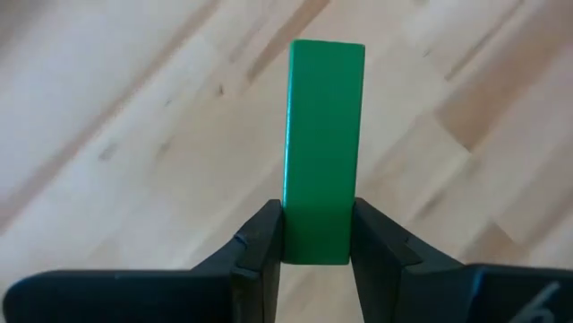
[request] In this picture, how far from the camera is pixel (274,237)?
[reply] About 80 mm.
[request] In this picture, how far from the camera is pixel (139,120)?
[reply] About 166 mm.
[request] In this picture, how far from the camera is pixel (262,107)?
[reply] About 173 mm.
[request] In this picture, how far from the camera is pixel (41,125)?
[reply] About 160 mm.
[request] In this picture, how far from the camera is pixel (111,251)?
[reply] About 169 mm.
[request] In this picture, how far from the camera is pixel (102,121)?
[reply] About 163 mm.
